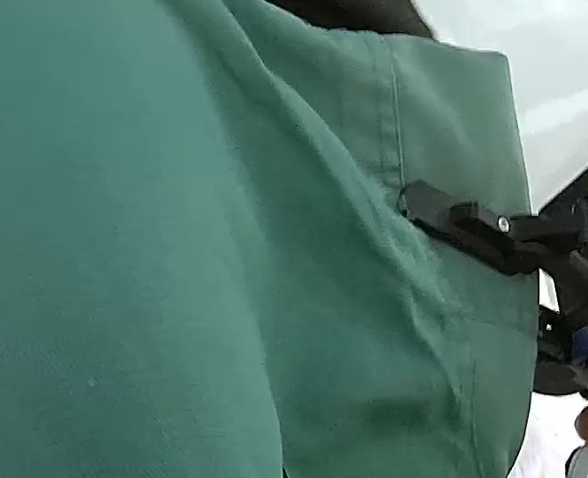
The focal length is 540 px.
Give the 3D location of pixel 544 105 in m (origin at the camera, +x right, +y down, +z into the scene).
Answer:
(0.638, -0.349, 1.245)

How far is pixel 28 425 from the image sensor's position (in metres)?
0.07

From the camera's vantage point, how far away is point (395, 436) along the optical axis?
180mm

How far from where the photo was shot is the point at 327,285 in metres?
0.18

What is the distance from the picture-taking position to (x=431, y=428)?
0.19m

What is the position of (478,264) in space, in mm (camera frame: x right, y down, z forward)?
(78, 8, 220)

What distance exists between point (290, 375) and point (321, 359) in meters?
0.01

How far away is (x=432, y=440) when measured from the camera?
18.9 centimetres

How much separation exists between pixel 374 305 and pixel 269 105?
0.07 metres

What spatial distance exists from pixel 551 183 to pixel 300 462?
126.7 cm

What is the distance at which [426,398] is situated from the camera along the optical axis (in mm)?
188

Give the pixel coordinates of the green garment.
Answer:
(89,229)

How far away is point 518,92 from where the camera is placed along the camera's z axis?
50.41 inches

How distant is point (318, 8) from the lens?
44.0 centimetres
